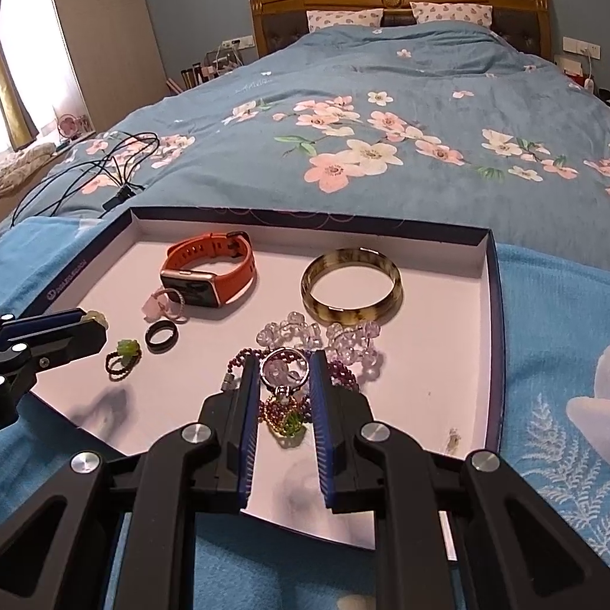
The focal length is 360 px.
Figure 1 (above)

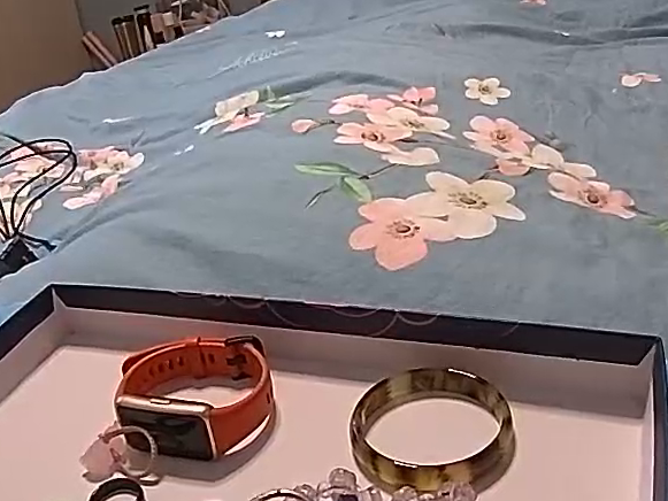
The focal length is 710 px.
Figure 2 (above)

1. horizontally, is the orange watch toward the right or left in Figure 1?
left
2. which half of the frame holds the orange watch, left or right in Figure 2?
left
